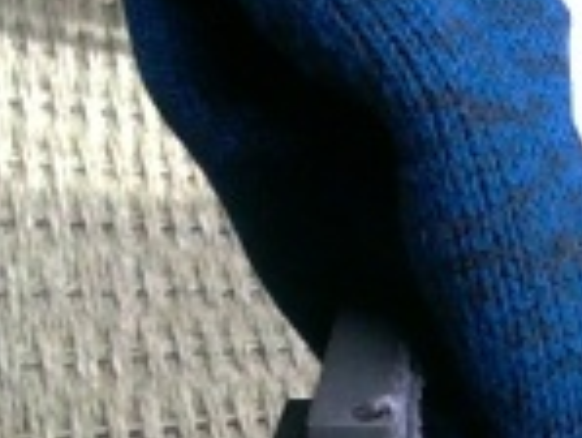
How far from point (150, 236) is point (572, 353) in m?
0.25

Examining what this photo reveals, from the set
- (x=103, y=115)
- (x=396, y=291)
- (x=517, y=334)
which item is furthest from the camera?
(x=103, y=115)

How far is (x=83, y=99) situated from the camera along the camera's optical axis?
339mm

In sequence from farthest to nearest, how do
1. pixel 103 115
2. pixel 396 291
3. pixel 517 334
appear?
pixel 103 115 → pixel 396 291 → pixel 517 334

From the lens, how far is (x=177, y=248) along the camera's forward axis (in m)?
0.31

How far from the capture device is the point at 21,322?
27.4 cm

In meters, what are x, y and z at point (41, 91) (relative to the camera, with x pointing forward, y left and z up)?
(0.333, 0.088, 0.045)

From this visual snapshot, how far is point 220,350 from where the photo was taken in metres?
0.30

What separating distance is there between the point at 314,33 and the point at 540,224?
28 mm

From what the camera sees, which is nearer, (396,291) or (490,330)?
(490,330)

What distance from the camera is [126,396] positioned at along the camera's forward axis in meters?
0.27

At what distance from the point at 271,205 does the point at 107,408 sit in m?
0.18

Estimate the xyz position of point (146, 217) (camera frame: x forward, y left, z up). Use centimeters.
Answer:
(31.8, 5.0, 0.0)

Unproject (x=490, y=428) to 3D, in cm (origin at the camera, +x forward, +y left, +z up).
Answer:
(8.0, -1.9, -2.0)

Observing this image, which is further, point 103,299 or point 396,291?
point 103,299

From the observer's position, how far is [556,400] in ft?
0.25

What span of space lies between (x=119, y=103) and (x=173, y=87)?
0.820 feet

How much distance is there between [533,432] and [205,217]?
0.26 metres

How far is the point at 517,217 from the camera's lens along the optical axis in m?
0.08

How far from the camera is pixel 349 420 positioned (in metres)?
0.07

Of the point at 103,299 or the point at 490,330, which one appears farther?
the point at 103,299

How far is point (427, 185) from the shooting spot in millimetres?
80
